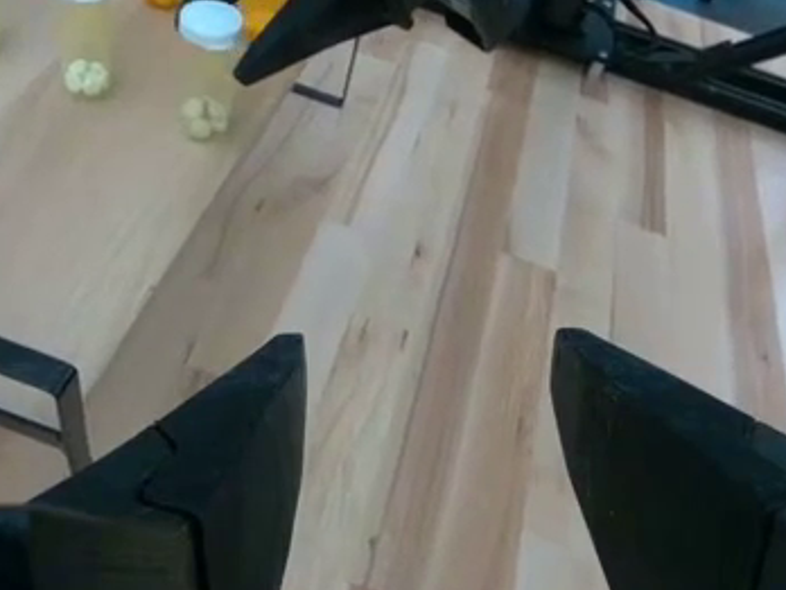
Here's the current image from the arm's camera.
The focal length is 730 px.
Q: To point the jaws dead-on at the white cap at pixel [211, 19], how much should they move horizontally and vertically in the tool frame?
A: 7.5 cm to the left, 3.7 cm up
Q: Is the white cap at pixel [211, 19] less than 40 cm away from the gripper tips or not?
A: yes
